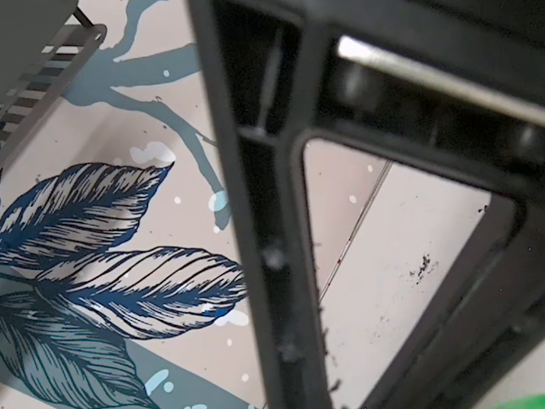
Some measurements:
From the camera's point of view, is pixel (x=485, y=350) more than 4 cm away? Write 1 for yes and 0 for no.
1

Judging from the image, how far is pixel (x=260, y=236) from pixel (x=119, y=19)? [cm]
Around 56.5 cm.

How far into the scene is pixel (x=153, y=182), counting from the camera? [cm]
Depth: 59.0 cm.

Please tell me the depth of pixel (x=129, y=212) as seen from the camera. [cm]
Estimated at 57.5 cm.

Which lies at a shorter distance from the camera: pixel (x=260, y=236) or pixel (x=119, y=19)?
That would be pixel (x=260, y=236).

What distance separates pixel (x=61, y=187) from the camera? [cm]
Roughly 54.9 cm.

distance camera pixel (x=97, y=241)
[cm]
Close to 56.0 cm.

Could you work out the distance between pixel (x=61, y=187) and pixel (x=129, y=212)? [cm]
About 6.2 cm apart.

